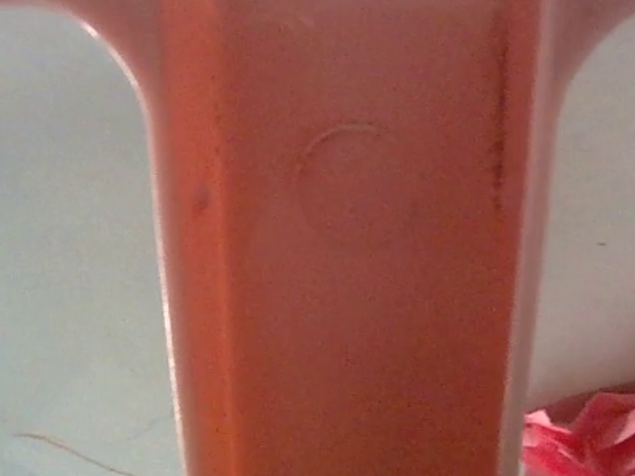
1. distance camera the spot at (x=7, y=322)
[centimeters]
12.8 centimeters
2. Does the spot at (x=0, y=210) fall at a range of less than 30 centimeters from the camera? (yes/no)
yes
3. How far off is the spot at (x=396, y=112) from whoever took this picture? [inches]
2.1 inches
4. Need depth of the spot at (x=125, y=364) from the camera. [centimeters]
13.1 centimeters
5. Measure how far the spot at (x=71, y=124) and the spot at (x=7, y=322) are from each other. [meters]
0.048 meters
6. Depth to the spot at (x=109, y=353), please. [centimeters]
13.0 centimeters
